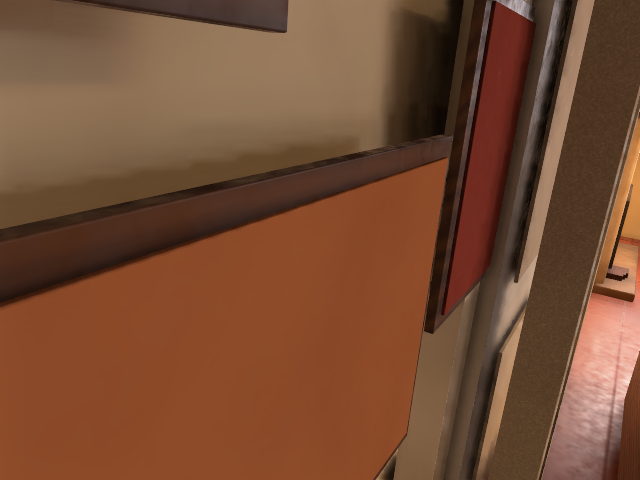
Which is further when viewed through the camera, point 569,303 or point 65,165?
point 569,303

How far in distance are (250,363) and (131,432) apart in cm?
11.6

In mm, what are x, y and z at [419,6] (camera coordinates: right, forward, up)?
(170, 873, 399)

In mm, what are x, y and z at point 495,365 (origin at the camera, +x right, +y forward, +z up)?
(503, 1463, -360)

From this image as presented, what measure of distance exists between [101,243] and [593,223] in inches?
36.89

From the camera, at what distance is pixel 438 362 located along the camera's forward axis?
1177mm

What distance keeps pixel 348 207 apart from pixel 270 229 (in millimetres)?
125

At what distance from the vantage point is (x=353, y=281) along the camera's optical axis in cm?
54.7

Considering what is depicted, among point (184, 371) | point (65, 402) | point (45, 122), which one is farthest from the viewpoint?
point (45, 122)

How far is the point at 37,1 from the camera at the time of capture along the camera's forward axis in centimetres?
34.8

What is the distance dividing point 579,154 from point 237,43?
2.330 feet

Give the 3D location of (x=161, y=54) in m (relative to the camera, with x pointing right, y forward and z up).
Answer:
(-0.138, 0.445, 0.162)

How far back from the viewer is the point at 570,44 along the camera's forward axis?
111.9 cm

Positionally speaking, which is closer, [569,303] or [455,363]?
[569,303]

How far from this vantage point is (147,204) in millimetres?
299

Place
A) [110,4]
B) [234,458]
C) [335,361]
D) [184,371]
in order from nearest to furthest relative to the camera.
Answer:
[110,4], [184,371], [234,458], [335,361]

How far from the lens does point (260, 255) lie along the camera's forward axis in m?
0.389

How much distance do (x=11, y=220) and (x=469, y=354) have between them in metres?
1.113

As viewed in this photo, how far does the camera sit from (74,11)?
0.371 meters

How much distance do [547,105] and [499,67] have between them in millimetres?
418

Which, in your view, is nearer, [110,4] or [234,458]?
[110,4]

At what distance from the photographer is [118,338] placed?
0.949 ft

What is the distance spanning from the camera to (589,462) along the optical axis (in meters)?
2.436
